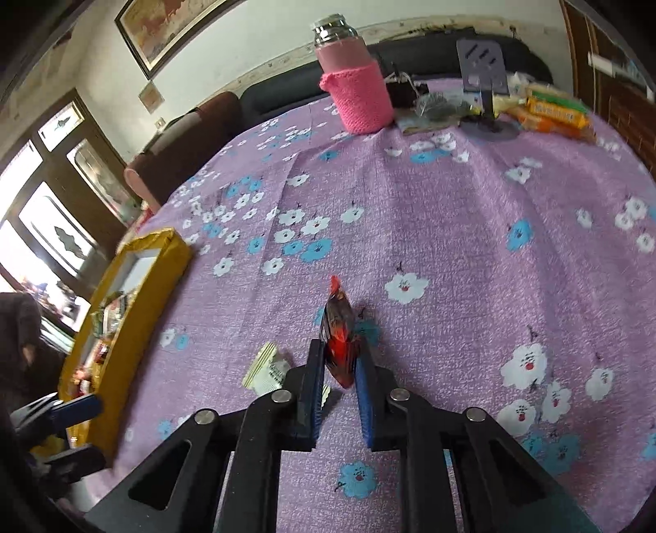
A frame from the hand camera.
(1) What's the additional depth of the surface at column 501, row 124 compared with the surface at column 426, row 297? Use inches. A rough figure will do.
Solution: approximately 3 inches
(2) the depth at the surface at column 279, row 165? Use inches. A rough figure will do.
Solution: approximately 12 inches
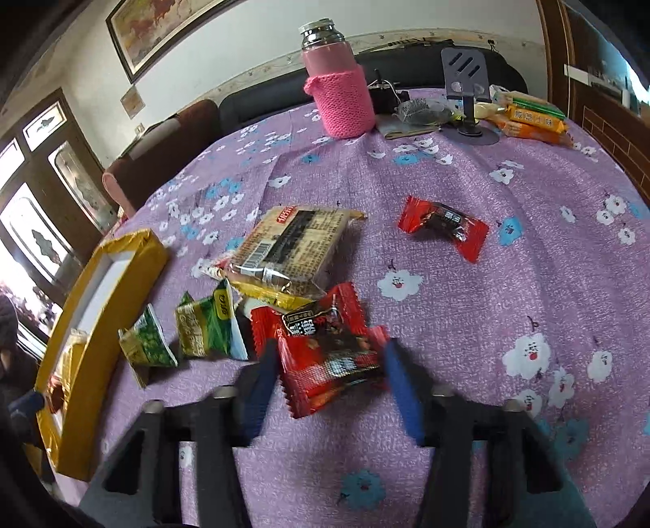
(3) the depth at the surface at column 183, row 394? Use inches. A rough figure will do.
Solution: approximately 6 inches
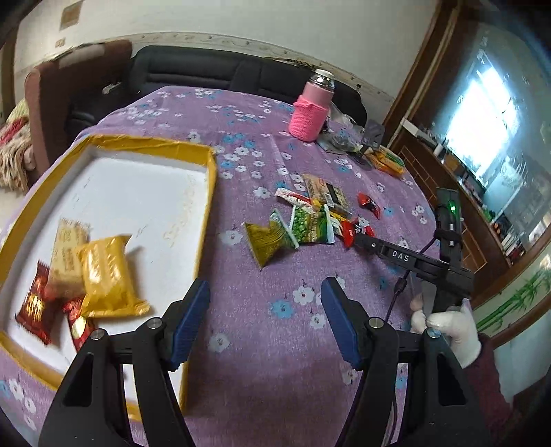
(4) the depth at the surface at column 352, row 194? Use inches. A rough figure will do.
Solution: approximately 15 inches
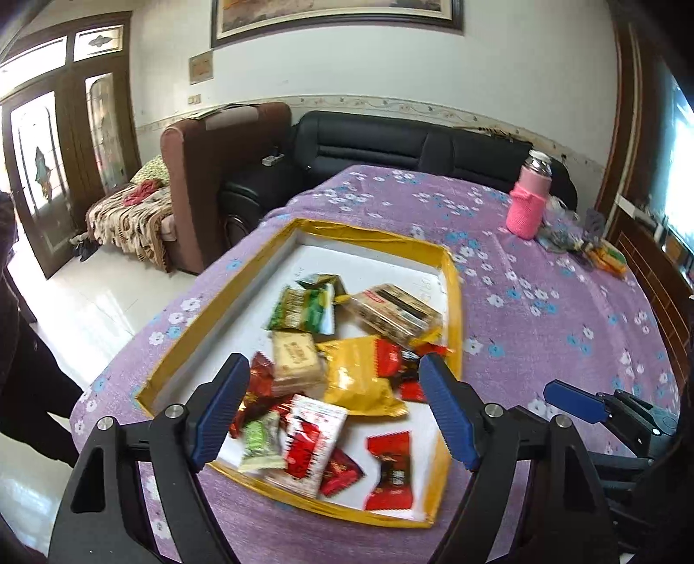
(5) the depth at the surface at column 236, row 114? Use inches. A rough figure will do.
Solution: approximately 46 inches
